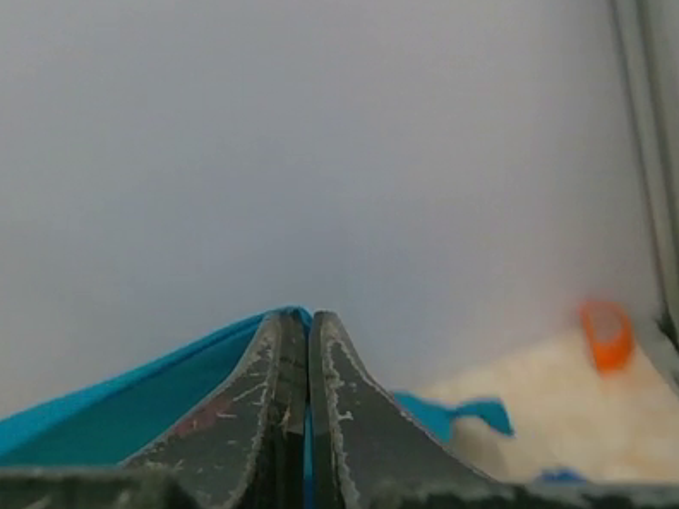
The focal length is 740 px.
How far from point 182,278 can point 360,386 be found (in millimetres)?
566

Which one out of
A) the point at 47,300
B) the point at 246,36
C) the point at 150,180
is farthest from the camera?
the point at 47,300

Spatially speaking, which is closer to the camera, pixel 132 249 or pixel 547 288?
pixel 132 249

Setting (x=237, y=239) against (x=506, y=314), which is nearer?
(x=237, y=239)

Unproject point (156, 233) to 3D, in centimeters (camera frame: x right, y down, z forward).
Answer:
(-15.4, -1.8, 62.4)

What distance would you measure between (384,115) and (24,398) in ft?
1.40

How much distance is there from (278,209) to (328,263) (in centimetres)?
7.1

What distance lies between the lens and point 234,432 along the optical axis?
86mm

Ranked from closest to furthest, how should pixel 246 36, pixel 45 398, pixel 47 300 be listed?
1. pixel 246 36
2. pixel 47 300
3. pixel 45 398

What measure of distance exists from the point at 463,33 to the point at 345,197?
16.5 centimetres

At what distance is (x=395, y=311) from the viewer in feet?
2.30

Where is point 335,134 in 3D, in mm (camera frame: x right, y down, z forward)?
(-4, -97, 597)

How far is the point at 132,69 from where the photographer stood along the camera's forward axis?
547 millimetres

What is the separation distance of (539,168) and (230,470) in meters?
0.60

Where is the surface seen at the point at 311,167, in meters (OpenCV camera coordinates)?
(-0.024, -0.073, 0.610)

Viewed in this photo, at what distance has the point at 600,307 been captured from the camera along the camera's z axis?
0.72m

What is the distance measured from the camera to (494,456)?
2.177 ft

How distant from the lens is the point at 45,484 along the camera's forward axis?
33 millimetres

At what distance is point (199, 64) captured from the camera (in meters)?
0.55

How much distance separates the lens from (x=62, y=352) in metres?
0.68

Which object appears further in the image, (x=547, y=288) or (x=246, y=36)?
(x=547, y=288)

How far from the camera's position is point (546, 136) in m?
0.62

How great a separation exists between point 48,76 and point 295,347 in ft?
1.62
